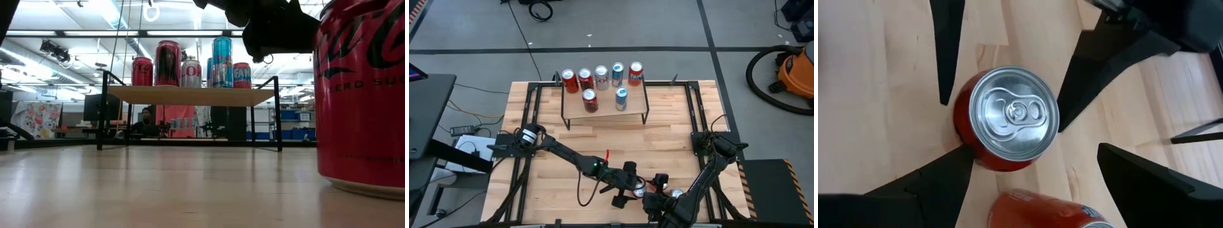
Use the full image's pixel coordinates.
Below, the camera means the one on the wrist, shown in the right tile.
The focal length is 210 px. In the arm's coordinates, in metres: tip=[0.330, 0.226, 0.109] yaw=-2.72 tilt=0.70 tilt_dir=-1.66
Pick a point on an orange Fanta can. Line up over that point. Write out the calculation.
Orange Fanta can: at (1039, 212)
Going straight down, the gripper lands at: (1038, 150)
Offset right in the picture ≈ 0.022 m
Offset up in the picture ≈ -0.041 m
Picture right, in the arm's axes = (cos(yaw), sin(yaw)) = (cos(-2.72), sin(-2.72)) = (-0.912, -0.409)
Picture up, in the arm's axes = (-sin(yaw), cos(yaw)) = (0.409, -0.912)
Move = offset right * picture right + offset up * picture up = 0.022 * (-0.912, -0.409) + (-0.041) * (0.409, -0.912) = (-0.037, 0.028) m
Target = tip + move = (0.330, 0.226) + (-0.037, 0.028) = (0.293, 0.254) m
Length of the move = sqrt((-0.037)^2 + 0.028^2) = 0.046 m
Lined up already (within 0.02 m)? 0.046 >= 0.02, so no
